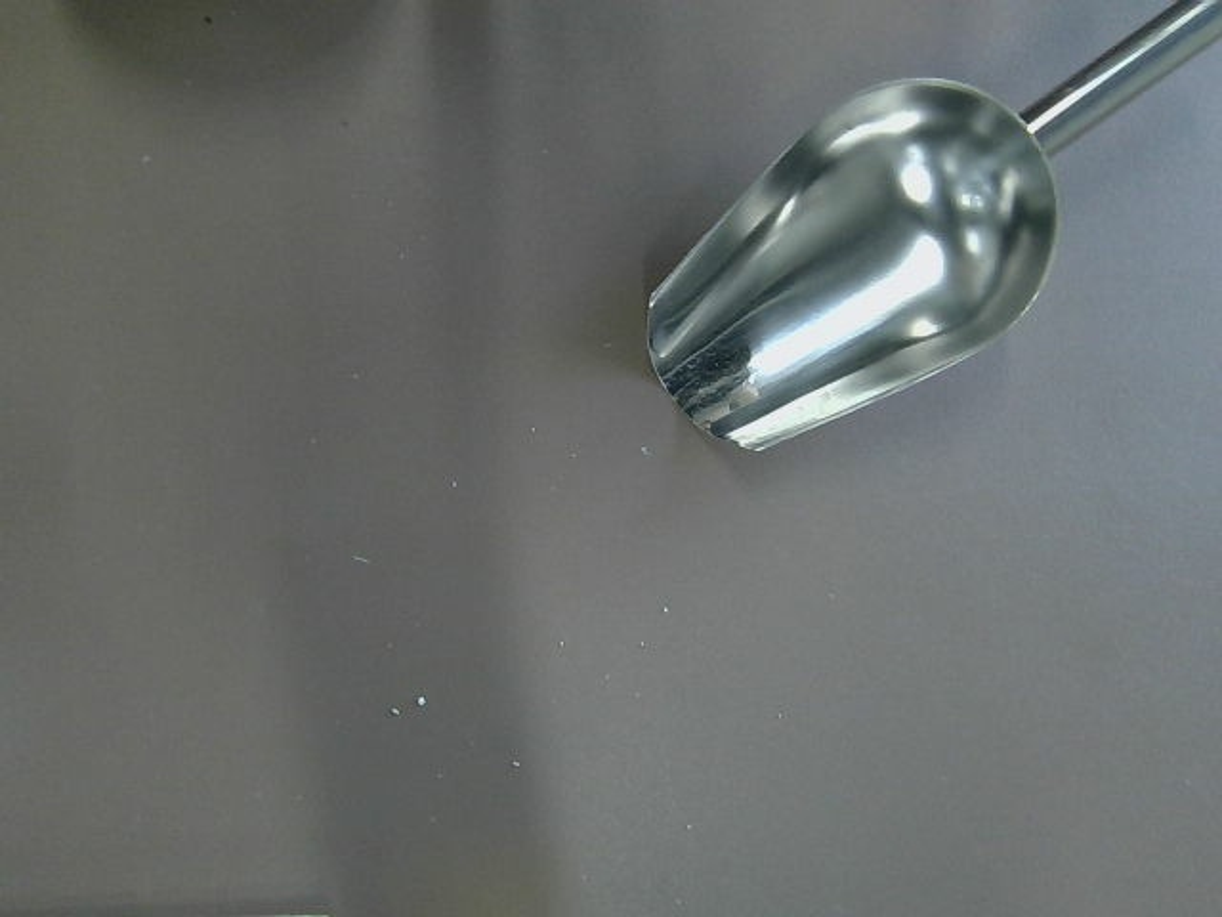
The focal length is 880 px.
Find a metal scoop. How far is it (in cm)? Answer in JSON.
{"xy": [888, 247], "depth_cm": 31.1}
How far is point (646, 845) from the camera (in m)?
0.351
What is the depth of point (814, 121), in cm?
34.0
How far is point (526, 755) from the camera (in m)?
0.349
